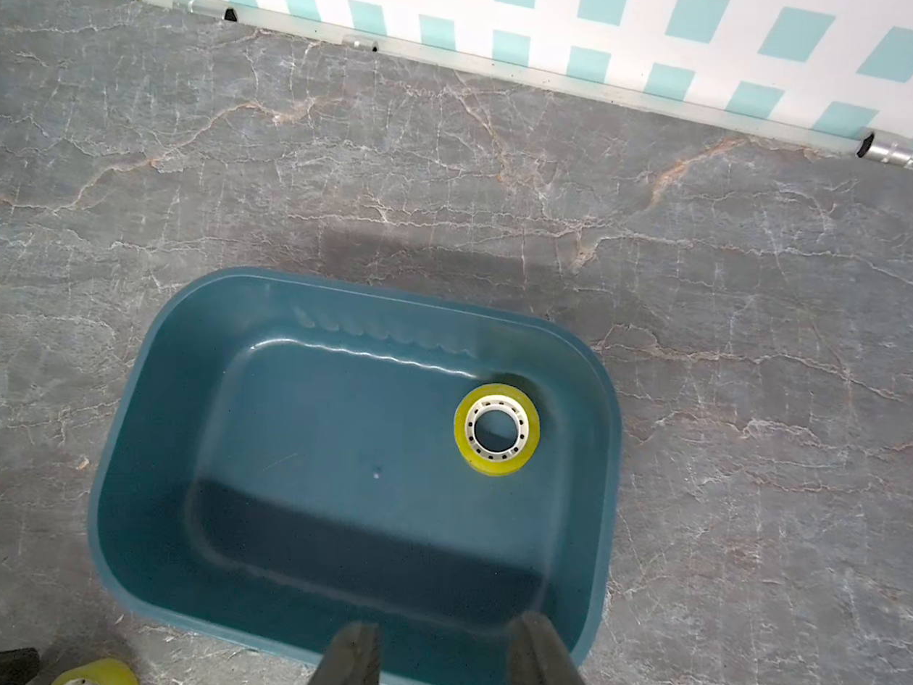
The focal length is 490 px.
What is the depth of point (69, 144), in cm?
37.8
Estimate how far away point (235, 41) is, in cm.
38.8
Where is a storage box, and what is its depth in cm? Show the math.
Location: (134, 412)
Endpoints: (111, 429), (613, 537)
Size in pixels = √((613 − 111)² + (537 − 429)²) = 513 px
Physical size ≈ 24.9 cm
Depth = focal length × physical size / size in pixels = 490 × 24.9 / 513 = 23.8 cm
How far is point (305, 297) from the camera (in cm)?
26.9
